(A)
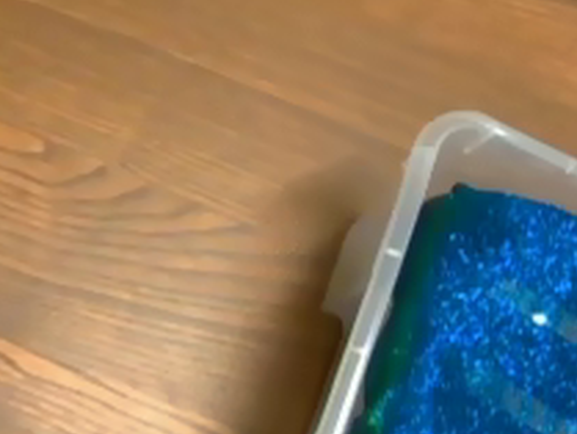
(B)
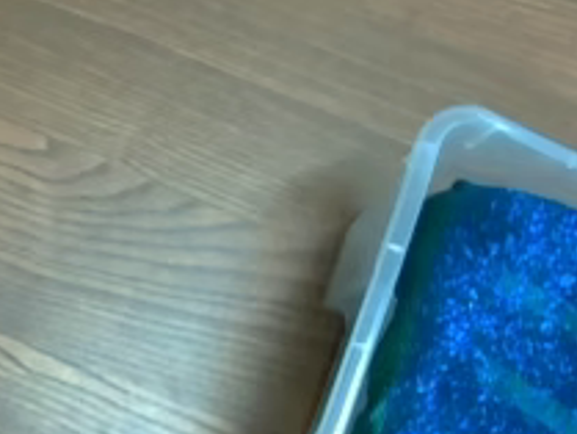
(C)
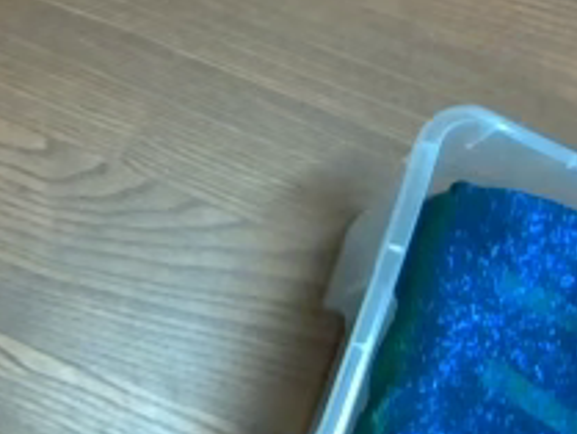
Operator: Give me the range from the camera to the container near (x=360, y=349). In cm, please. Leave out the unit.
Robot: 42.8
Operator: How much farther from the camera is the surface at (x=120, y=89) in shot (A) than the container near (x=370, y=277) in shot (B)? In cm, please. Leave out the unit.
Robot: 11.9
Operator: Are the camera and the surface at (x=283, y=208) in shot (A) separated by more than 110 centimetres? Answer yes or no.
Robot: no
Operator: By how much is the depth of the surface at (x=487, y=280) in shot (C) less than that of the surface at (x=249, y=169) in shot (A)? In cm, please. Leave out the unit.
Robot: 11.6
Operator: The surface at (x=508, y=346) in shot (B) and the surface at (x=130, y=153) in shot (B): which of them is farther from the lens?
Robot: surface at (x=130, y=153) in shot (B)
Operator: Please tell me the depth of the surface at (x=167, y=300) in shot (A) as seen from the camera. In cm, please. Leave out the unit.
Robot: 54.2
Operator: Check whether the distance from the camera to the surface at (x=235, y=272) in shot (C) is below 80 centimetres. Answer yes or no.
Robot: yes
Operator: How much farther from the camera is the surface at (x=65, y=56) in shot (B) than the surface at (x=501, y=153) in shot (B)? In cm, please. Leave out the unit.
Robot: 7.4
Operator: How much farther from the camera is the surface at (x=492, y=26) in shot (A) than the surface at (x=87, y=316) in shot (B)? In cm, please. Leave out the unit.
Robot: 14.4
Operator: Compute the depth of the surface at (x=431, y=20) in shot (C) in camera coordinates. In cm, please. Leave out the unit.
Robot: 65.0
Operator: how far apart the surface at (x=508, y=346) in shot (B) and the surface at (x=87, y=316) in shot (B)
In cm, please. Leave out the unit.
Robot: 22.9
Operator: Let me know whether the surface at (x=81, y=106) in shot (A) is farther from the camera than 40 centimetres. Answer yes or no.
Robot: yes
